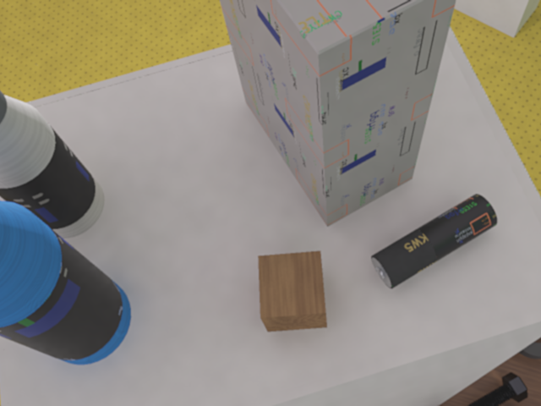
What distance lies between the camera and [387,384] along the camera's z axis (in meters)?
0.373

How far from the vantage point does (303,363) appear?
12.43 inches

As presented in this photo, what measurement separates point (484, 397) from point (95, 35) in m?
2.075

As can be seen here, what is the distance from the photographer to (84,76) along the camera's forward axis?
7.441 feet

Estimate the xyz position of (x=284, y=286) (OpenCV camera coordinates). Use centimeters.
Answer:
(0.7, 4.2, 30.0)

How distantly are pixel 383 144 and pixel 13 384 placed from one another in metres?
0.238

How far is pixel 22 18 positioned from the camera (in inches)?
95.51

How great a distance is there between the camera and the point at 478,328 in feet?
1.027

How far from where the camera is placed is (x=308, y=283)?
30.0 centimetres

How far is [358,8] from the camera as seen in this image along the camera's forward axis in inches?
8.20

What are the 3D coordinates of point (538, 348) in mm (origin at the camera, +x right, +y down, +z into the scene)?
(354, 192, 770)

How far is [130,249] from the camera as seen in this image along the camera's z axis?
1.162 feet

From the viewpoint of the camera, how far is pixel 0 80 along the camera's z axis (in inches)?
90.64

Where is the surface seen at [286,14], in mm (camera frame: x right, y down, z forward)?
(6, -68, 213)
